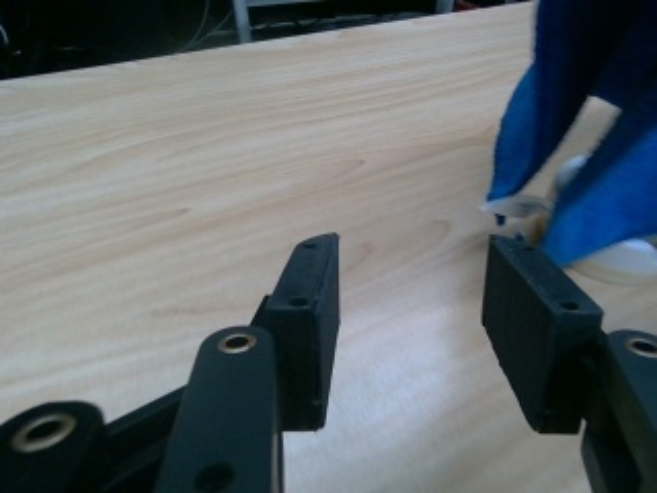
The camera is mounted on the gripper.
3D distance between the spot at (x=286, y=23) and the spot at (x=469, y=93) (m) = 1.788
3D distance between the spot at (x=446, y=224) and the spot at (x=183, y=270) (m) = 0.127
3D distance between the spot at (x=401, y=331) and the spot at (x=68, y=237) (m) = 0.164
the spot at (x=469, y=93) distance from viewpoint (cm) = 30.7
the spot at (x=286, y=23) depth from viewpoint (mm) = 1872
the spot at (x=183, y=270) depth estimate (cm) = 20.7
